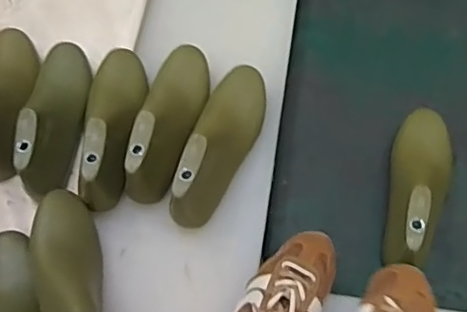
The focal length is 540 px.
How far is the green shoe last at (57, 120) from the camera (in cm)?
70.4
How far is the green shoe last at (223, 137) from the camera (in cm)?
67.1
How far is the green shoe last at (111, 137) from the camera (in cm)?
69.1
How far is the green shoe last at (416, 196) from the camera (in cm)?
68.2
